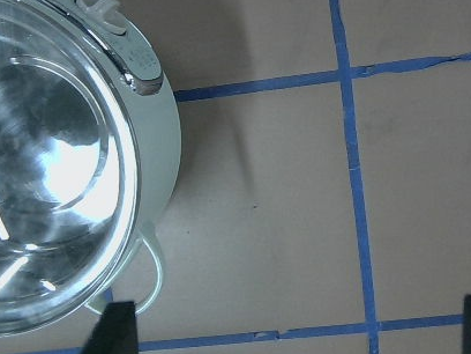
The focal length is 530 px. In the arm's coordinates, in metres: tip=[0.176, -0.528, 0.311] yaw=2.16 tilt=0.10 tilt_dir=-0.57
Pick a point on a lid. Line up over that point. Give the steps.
Lid: at (13, 174)
Spot straight below the gripper: (304, 135)
Offset right in the image: about -0.244 m
Offset up in the image: about -0.026 m
Image right, in the arm's axes = (cos(yaw), sin(yaw)) = (cos(2.16), sin(2.16)) = (-0.556, 0.831)
Image up, in the arm's axes = (-sin(yaw), cos(yaw)) = (-0.831, -0.556)
Move = offset right * image right + offset up * image up = -0.244 * (-0.556, 0.831) + (-0.026) * (-0.831, -0.556) = (0.157, -0.188) m
Goal = tip + move = (0.176, -0.528) + (0.157, -0.188) = (0.333, -0.716) m
Length of the move = sqrt(0.157^2 + (-0.188)^2) = 0.245 m
Lined up before the move (within 0.02 m)? 0.245 >= 0.02, so no
